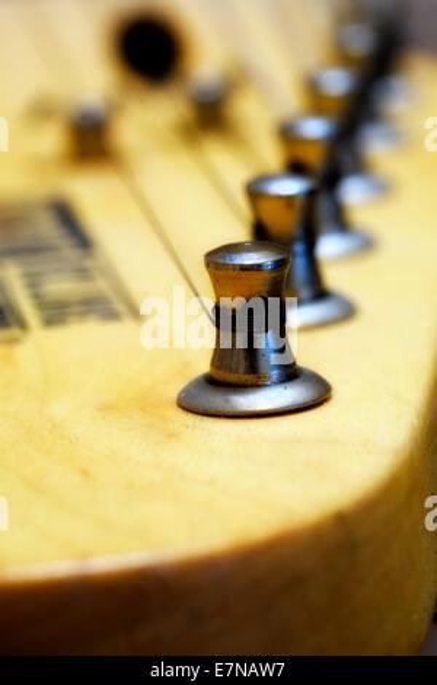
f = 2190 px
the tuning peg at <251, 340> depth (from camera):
202mm
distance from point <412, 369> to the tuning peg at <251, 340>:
19mm
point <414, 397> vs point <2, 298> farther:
point <2, 298>
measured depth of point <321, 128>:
279mm
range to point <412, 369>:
212mm
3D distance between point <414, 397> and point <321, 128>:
82mm
